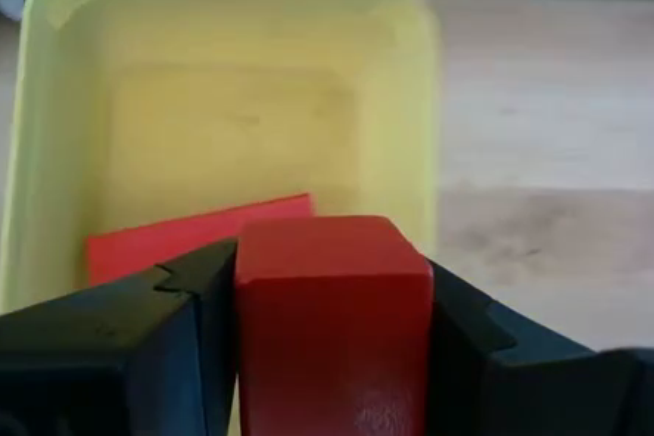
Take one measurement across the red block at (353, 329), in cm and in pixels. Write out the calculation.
Real size: about 2.9 cm
Opposite edges: (239, 329), (429, 329)
Size in the image = 429 - 239 = 190 px
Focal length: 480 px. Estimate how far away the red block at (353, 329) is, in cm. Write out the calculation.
Depth = focal length * real size / size in the image = 480 * 2.9 / 190 = 7.3 cm
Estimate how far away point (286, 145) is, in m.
0.21
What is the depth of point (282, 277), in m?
0.07
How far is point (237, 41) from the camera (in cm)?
19.9
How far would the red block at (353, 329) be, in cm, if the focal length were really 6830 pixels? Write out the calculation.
Depth = focal length * real size / size in the image = 6830 * 2.9 / 190 = 104.2 cm
